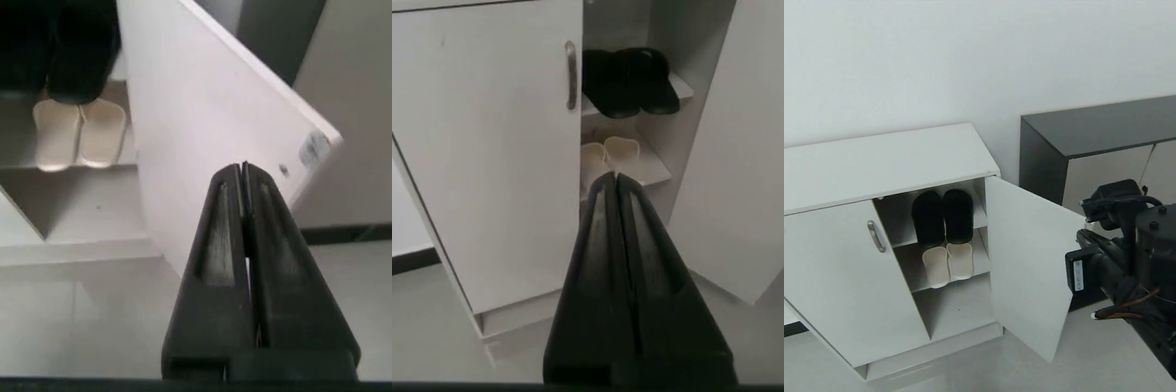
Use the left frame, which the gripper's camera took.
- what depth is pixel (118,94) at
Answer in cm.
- 68.7 centimetres
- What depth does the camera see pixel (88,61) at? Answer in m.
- 0.517 metres
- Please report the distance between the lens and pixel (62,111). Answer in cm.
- 71.4 centimetres
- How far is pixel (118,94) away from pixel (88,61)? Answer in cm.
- 17.0 centimetres
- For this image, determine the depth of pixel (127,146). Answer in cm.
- 72.6 centimetres
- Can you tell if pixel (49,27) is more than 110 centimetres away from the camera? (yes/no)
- No
